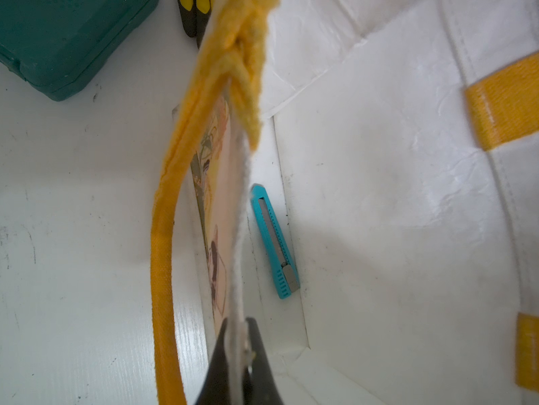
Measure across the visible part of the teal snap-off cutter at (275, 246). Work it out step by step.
Physical size: about 14.4 cm
Edges: (257, 184), (290, 294)
Apparent size = sqrt((290 - 257)^2 + (294 - 184)^2) = 115 px
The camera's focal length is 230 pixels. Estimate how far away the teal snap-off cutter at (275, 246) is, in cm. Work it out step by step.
Depth = focal length * physical size / apparent size = 230 * 14.4 / 115 = 28.8 cm
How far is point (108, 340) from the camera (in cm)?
24.3
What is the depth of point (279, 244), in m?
0.303
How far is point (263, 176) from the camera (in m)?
0.303
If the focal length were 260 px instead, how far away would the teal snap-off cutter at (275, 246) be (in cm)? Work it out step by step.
Depth = focal length * physical size / apparent size = 260 * 14.4 / 115 = 32.6 cm
